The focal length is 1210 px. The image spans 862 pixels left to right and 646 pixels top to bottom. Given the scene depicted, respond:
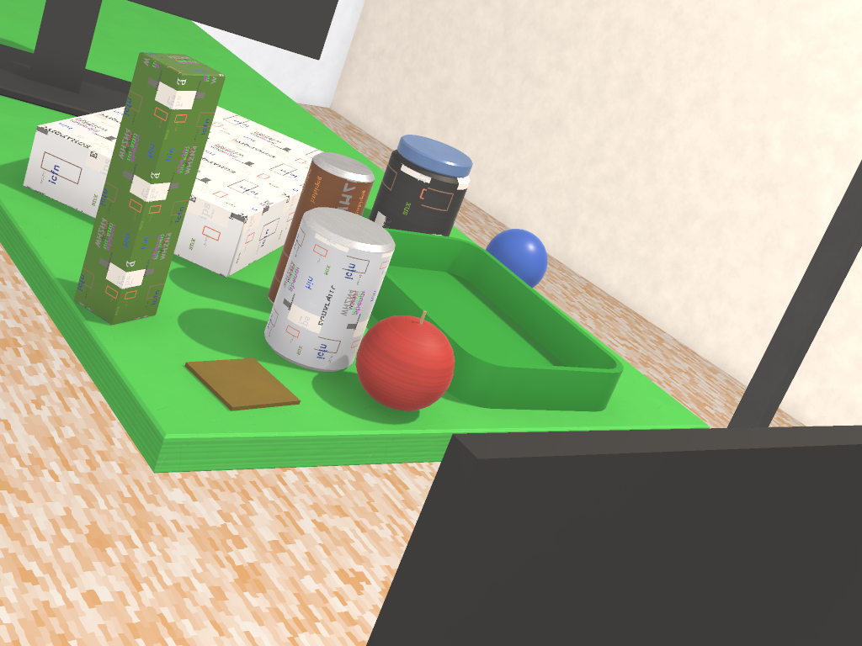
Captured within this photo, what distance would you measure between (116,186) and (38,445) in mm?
1486

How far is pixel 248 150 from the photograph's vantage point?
119.6 cm

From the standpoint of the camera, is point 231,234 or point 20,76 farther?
point 20,76

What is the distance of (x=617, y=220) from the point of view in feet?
14.075

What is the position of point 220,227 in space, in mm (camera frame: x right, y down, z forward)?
(-178, -81, 1028)

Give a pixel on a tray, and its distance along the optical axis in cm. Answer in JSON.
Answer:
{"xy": [496, 328], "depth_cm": 114.9}

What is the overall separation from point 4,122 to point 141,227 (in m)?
0.425

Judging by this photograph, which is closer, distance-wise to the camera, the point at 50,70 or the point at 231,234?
the point at 231,234

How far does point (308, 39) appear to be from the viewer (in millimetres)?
1386

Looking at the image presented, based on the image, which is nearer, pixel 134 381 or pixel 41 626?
pixel 134 381

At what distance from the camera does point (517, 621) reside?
60.8 centimetres

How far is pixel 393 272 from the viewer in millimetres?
1192

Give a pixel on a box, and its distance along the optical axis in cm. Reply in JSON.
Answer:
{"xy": [148, 186], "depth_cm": 84.6}

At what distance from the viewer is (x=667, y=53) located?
413.3 centimetres

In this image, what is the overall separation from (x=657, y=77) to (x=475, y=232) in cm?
84.6

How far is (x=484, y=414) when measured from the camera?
97.2cm

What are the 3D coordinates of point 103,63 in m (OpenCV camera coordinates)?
(-0.411, -0.327, 1.526)

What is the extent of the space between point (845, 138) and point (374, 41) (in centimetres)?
222.0

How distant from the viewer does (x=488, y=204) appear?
472.7 centimetres
